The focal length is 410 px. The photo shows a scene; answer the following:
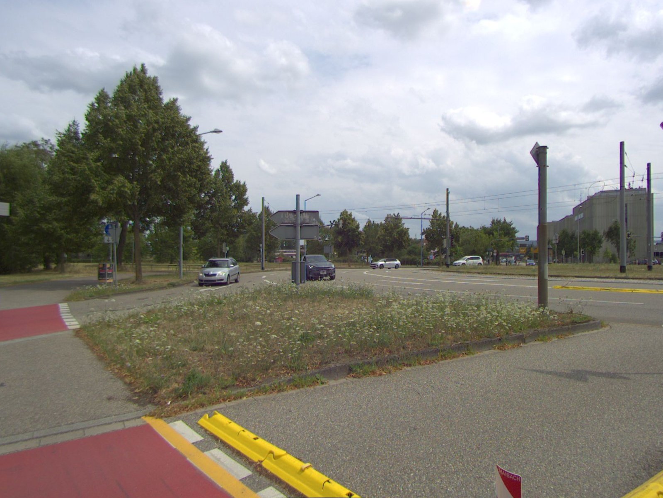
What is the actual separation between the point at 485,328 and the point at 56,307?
11672 mm

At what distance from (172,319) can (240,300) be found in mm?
2862

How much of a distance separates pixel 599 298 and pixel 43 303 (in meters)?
17.8

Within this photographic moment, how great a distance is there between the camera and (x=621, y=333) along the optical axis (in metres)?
7.60

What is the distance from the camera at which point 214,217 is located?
132 ft

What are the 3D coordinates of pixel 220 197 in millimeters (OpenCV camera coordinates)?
(-10857, -4825, 39769)

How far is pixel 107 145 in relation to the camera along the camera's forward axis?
67.0 ft

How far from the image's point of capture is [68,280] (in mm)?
23140

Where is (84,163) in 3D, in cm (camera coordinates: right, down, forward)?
(-1164, -386, 1914)

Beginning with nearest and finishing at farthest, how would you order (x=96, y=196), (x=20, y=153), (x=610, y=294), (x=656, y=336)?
(x=656, y=336) → (x=610, y=294) → (x=96, y=196) → (x=20, y=153)

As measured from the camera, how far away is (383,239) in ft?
240

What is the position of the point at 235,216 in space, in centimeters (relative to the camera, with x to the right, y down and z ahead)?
(-1023, -338, 4344)

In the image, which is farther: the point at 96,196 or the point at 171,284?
the point at 171,284

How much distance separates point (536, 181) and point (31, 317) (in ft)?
40.2

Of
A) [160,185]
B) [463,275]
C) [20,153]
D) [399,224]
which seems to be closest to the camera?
[463,275]

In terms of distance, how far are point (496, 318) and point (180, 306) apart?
661 centimetres

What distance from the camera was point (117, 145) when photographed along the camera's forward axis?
20.4 m

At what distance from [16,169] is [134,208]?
54.3ft

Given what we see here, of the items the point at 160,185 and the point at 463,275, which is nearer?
the point at 463,275

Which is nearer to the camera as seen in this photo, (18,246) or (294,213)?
(294,213)

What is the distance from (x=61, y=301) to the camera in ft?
45.4

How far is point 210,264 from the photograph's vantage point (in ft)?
76.3

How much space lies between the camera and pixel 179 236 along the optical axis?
2837 cm
